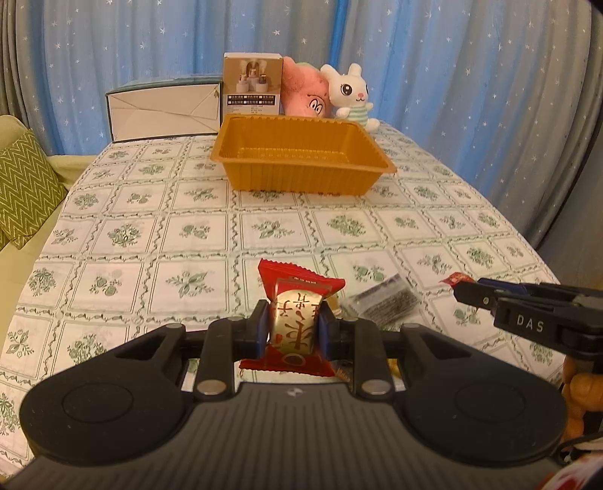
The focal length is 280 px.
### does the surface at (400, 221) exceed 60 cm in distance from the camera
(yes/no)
No

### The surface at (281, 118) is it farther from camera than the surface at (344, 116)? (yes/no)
No

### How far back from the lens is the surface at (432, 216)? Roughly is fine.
44 cm from the camera.

